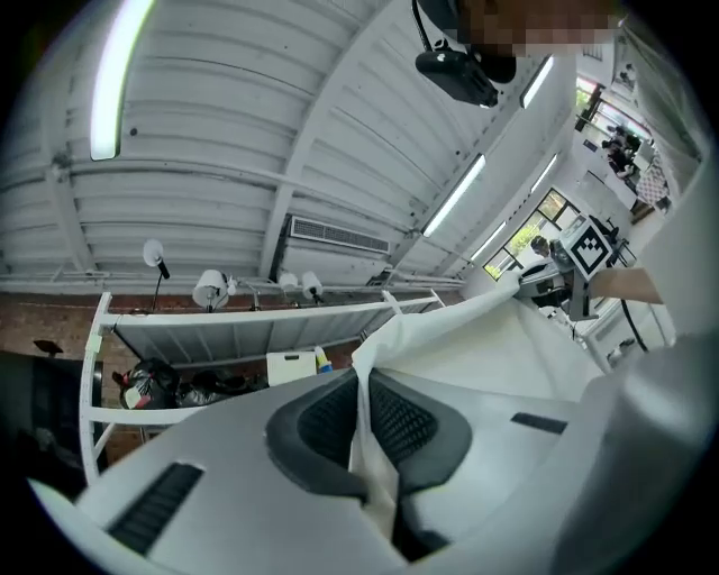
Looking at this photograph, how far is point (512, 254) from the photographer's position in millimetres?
3792

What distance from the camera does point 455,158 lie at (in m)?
1.666

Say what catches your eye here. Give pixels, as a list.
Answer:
- garment (494, 349)

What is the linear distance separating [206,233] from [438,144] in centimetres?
252.2

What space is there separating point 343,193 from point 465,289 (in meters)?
4.823

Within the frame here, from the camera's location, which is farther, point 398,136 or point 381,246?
point 381,246

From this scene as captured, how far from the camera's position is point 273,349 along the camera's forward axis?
46.14 inches

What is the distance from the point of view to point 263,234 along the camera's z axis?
1.491 m

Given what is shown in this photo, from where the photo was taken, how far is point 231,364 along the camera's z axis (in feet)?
3.319

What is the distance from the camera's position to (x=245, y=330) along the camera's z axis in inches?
33.48

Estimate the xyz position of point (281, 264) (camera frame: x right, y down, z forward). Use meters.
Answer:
(-0.745, -0.216, 1.524)

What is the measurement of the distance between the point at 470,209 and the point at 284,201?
310.5cm

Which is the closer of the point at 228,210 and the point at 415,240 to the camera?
the point at 228,210

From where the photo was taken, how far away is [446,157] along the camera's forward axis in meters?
1.619

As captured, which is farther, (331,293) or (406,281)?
(406,281)

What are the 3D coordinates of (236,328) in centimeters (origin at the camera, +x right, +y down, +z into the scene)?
(-67.2, 22.7, 79.4)

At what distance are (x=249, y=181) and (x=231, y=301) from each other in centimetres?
108.5

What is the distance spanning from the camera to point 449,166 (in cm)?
174.4
